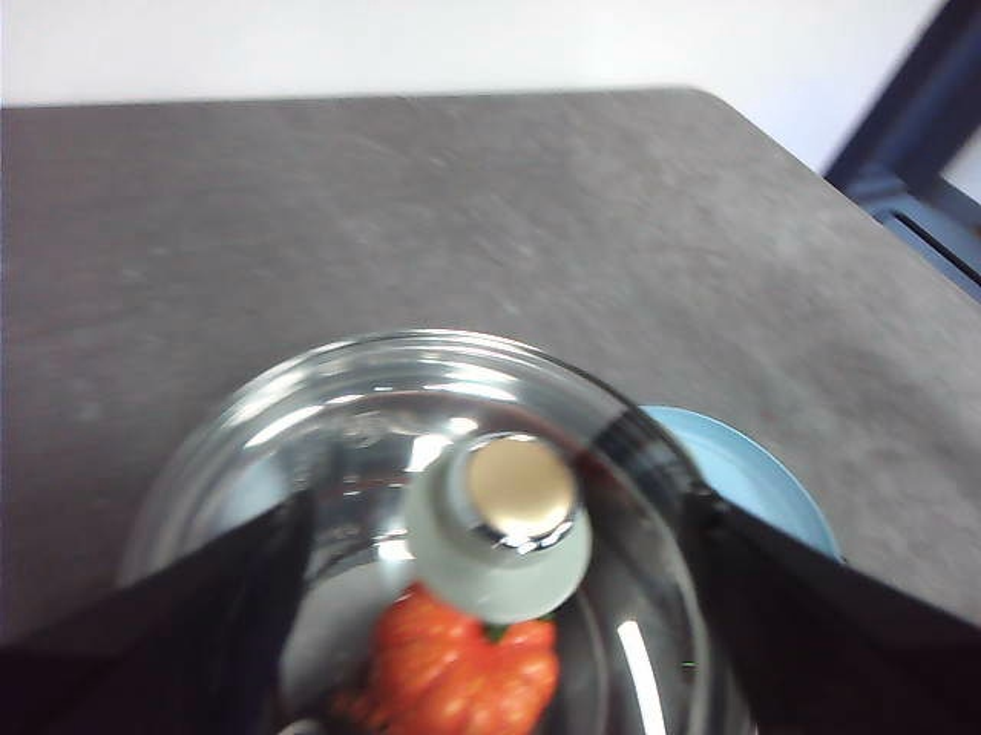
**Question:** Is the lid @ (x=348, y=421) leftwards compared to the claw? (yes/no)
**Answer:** Yes

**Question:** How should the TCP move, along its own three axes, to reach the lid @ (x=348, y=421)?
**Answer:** 7.2 cm to the left, then 6.5 cm down, then 18.8 cm forward

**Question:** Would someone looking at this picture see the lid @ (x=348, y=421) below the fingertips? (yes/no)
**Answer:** No

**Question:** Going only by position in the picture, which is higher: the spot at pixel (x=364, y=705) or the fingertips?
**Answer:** The fingertips

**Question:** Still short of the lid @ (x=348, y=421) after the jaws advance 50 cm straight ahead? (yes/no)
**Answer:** No

